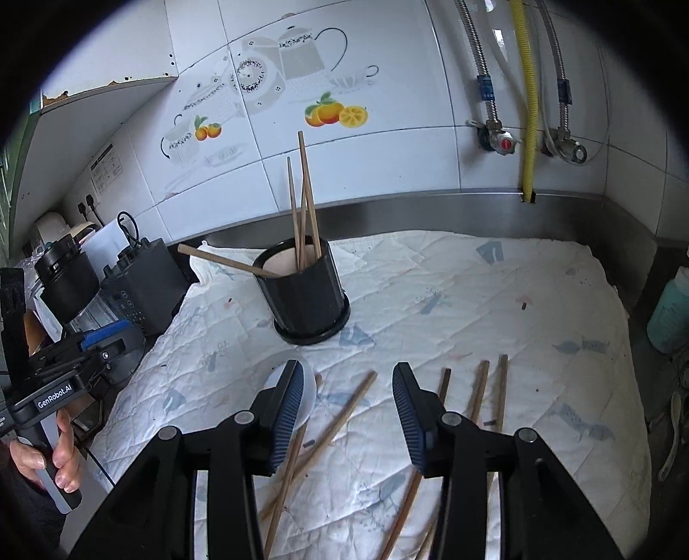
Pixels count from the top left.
[INFO] the point at column 175, row 171 range from camera: 44.0 cm.
[INFO] the point at column 519, row 176 range from camera: 34.5 cm.
[INFO] the point at column 382, row 273 range from camera: 43.7 cm.
[INFO] the point at column 128, row 339 range from camera: 16.1 cm.
[INFO] the point at column 290, row 450 range from camera: 23.5 cm.
